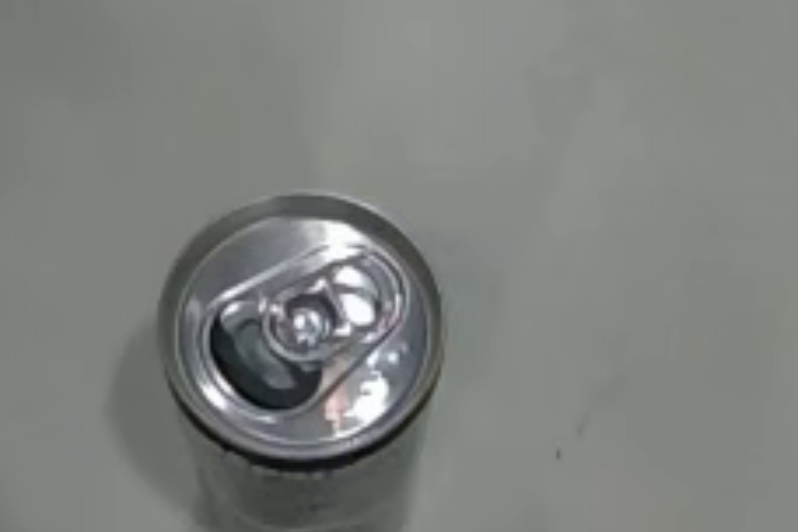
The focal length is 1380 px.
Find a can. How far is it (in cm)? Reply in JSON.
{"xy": [302, 376], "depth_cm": 24.2}
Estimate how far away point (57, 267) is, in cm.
35.1
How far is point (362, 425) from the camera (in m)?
0.24
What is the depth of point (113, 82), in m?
0.37
